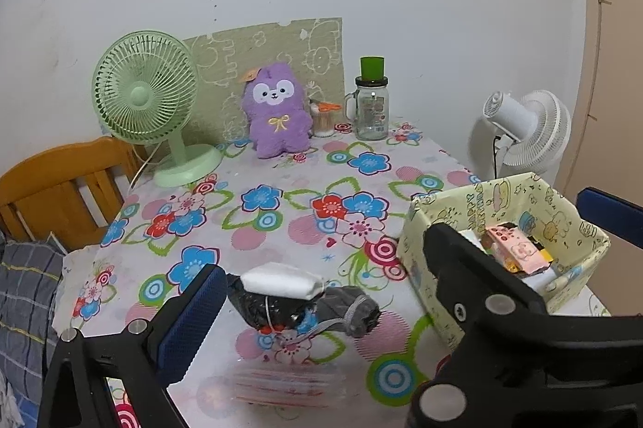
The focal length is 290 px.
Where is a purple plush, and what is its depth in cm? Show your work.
Location: (274, 97)
Endpoints: (248, 117), (303, 103)
Apparent span = sqrt((303 - 248)**2 + (117 - 103)**2) = 57 px
Real span ~ 12.5 cm
Distance = focal length * real span / apparent span = 290 * 12.5 / 57 = 63.6 cm
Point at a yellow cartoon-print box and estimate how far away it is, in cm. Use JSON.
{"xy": [523, 201], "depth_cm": 33.3}
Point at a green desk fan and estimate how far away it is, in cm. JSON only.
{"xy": [143, 84], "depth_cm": 36.7}
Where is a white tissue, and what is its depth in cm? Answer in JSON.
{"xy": [272, 278], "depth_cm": 24.1}
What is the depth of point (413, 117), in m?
0.805
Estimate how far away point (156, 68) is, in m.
0.369
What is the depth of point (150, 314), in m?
0.268
